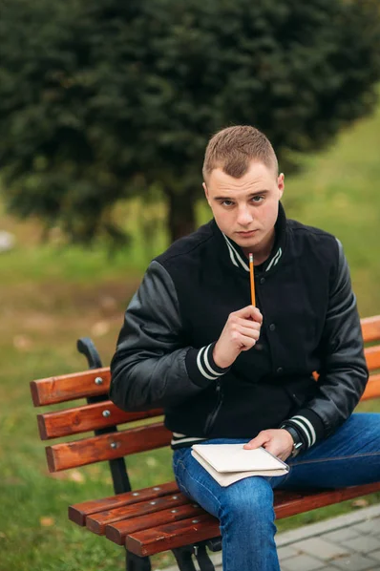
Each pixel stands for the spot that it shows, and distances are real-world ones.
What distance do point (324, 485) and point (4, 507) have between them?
1.90 meters

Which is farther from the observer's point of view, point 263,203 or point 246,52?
point 246,52

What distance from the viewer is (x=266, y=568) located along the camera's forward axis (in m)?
3.09

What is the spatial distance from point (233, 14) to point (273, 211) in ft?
14.8

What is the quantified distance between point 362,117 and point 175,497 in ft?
18.3

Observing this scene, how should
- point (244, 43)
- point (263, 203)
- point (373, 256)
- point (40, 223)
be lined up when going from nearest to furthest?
1. point (263, 203)
2. point (244, 43)
3. point (40, 223)
4. point (373, 256)

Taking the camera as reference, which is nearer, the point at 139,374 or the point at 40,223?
the point at 139,374

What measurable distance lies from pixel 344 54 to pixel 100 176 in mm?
2122

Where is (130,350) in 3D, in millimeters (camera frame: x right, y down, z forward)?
(-198, 217, 3492)

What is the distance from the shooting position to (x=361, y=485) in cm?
383

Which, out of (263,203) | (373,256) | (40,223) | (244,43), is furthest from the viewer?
(373,256)

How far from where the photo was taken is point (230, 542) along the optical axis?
3.13 metres

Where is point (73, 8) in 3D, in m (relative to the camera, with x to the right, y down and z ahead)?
(-0.87, -2.05, 7.79)

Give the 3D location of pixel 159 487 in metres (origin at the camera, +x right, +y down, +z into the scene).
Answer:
(-0.11, 0.74, 3.84)

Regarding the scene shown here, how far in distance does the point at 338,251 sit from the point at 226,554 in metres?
1.19

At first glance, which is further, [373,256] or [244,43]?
[373,256]

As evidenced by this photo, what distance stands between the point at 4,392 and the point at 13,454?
4.18 feet

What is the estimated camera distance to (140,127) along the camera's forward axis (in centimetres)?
781

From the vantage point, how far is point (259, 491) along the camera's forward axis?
317 centimetres

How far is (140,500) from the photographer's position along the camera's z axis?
372cm

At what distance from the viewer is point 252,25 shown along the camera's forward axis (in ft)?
25.3

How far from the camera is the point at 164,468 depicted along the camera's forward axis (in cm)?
566

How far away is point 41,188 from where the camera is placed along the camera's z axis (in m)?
8.42
